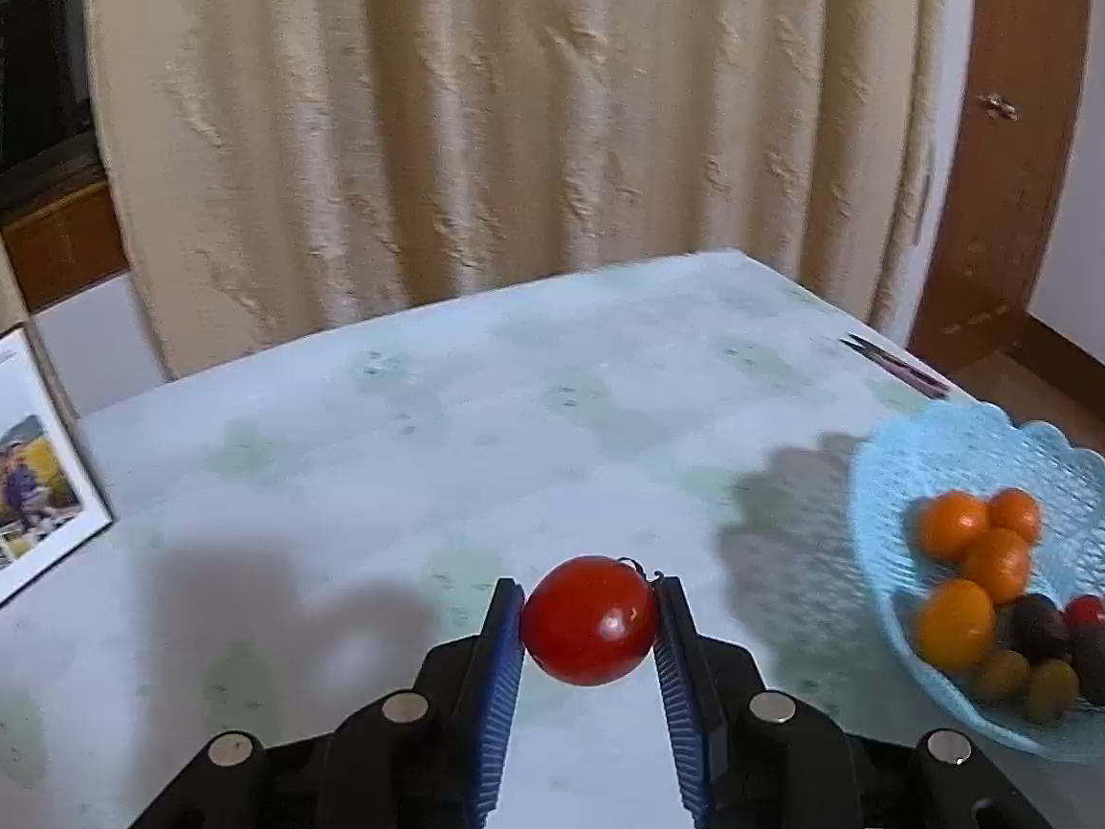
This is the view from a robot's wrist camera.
For my lab report, what is the width of the small red tomato @ x=591, y=618? [centimeters] Format: JSON
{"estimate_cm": 2.6}

Need depth of the small red tomato @ x=591, y=618 from the camera. [centimeters] Format: JSON
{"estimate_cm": 11.0}

Estimate how far the small red tomato @ x=591, y=618 lies from the light blue lattice basket @ x=1091, y=541 in the physical scene. [centimeters] Format: JSON
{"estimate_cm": 32.2}

How far does the camera sit from the light blue lattice basket? [centimeters] Format: JSON
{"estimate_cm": 24.6}

